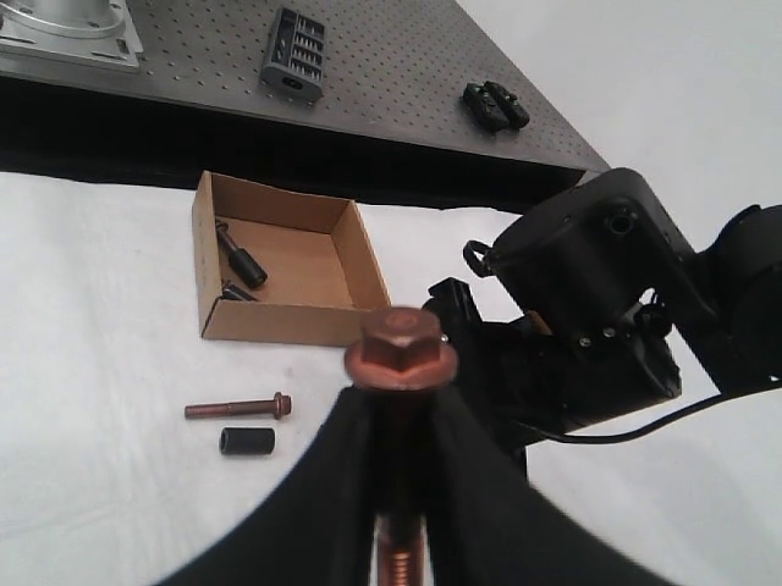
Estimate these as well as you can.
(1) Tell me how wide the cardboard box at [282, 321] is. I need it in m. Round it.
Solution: 0.16 meters
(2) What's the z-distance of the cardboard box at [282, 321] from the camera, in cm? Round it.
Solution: 47 centimeters
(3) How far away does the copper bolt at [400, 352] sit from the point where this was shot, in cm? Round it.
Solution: 10 centimeters
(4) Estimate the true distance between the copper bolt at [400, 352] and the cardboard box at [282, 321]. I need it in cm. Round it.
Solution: 38 centimeters
